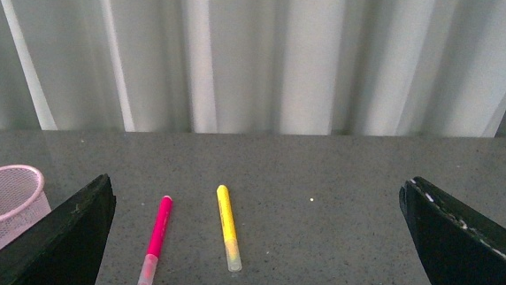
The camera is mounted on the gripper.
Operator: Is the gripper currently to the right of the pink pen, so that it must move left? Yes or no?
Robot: Yes.
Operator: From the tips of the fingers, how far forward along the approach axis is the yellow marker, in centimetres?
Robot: Approximately 23.5 cm.
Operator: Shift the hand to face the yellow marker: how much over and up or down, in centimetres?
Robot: 0.4 cm to the left, 28.2 cm down.
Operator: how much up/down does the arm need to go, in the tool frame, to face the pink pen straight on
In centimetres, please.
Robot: 28.6 cm down.
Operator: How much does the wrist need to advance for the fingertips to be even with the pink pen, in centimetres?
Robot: Approximately 19.4 cm.
